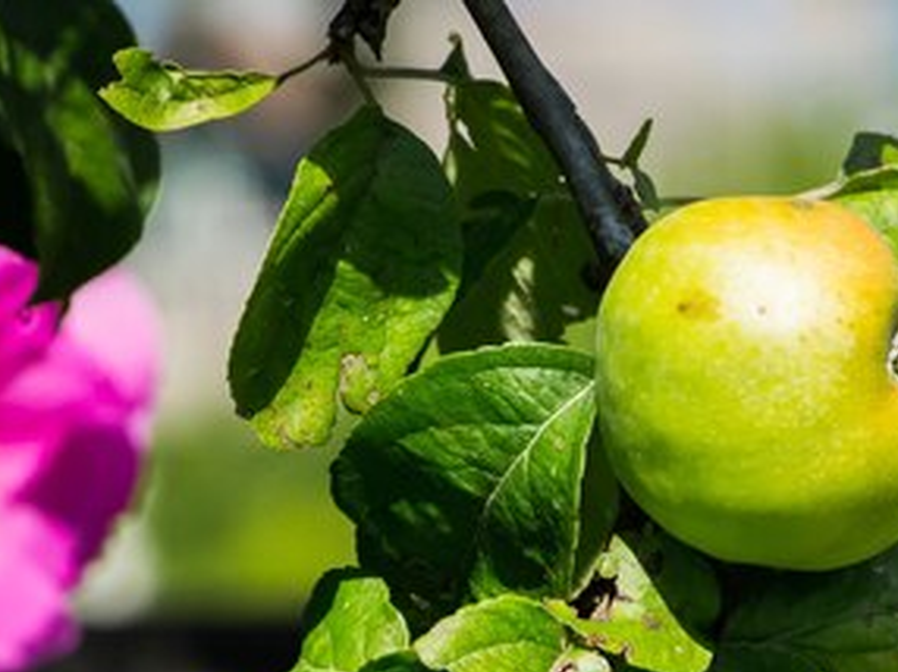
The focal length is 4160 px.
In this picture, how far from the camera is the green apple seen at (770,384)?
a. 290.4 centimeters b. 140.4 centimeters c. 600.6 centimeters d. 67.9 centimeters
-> d.
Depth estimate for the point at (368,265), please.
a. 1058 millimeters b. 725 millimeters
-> b.
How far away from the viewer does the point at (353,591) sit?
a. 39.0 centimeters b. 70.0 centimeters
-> b.
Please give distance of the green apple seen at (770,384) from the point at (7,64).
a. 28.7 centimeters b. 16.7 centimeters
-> b.
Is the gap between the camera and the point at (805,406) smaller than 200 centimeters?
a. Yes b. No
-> a.
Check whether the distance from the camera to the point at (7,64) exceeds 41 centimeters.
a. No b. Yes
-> b.
